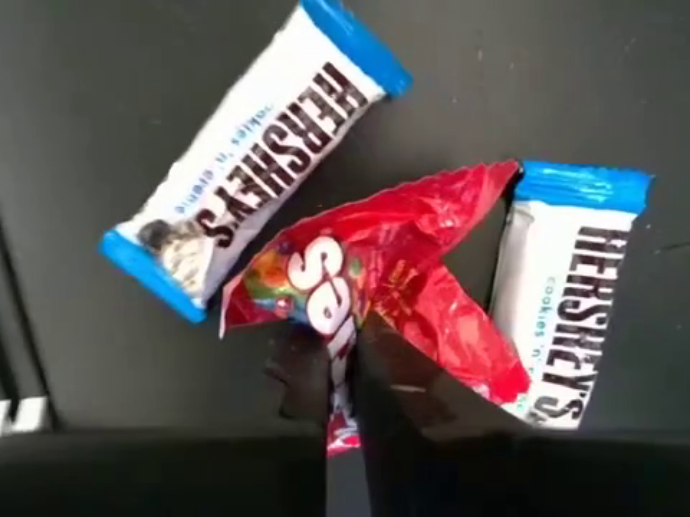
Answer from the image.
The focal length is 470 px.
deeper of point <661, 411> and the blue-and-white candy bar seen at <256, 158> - Point <661, 411>
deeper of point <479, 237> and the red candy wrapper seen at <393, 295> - Point <479, 237>
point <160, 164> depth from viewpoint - 12.1 cm
